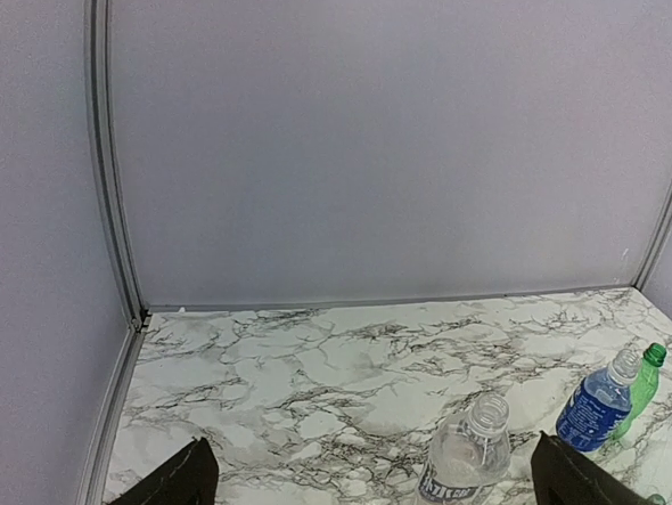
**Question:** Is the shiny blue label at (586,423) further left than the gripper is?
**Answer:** No.

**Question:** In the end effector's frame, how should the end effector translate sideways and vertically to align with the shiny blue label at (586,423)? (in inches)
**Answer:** The gripper should go 8.1in right and 7.1in down.

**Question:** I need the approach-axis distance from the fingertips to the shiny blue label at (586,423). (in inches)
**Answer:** About 6.2in along the axis.

